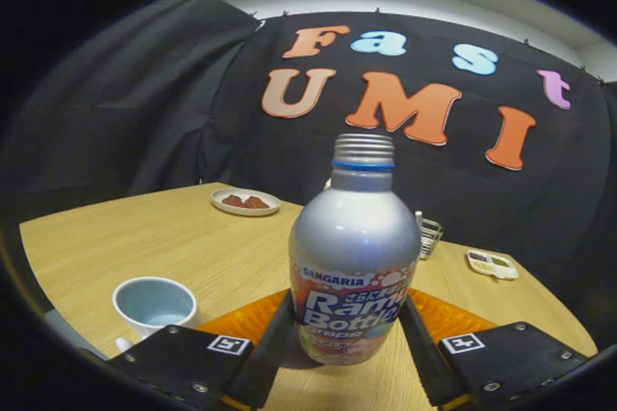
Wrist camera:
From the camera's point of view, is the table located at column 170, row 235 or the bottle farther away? the table
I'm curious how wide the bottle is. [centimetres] 6.1cm
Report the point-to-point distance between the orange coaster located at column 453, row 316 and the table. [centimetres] 48.7cm
